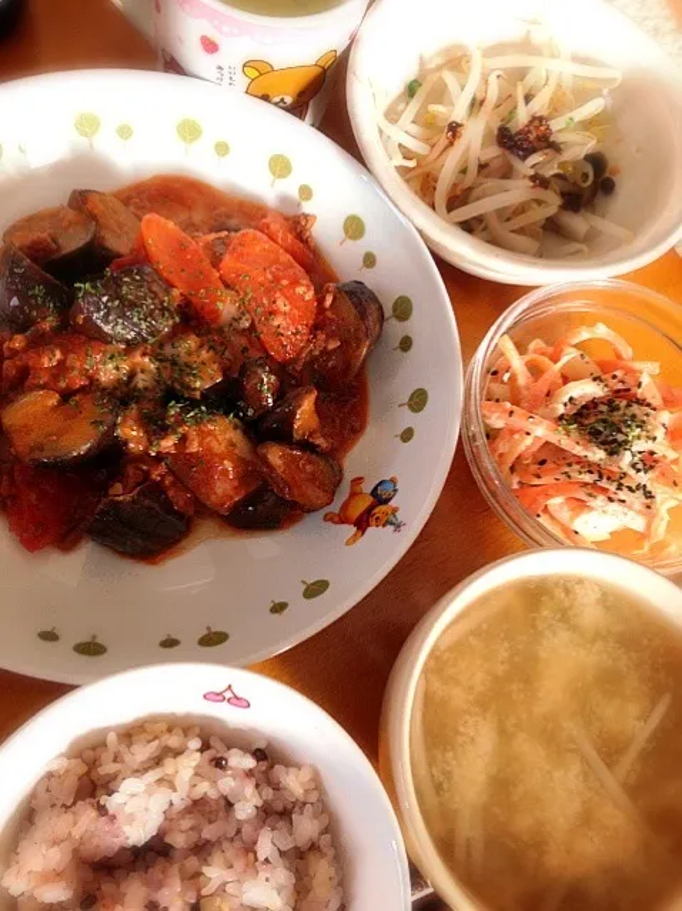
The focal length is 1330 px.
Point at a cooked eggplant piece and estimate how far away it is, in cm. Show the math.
Position in the image: (124, 306)
Edge pixels: (72, 310), (173, 303)
Apparent size = √((173 - 72)² + (310 - 303)²) = 101 px
True size ≈ 3.6 cm
Depth = focal length · true size / apparent size = 1330 · 3.6 / 101 = 47.4 cm
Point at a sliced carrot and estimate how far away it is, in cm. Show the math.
Position in the image: (271, 293)
Edge pixels: (240, 232), (301, 353)
Apparent size = √((301 - 240)² + (353 - 232)²) = 136 px
True size ≈ 5.1 cm
Depth = focal length · true size / apparent size = 1330 · 5.1 / 136 = 49.9 cm
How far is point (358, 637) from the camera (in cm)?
49.0
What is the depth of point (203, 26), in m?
0.480
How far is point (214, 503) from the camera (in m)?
0.482
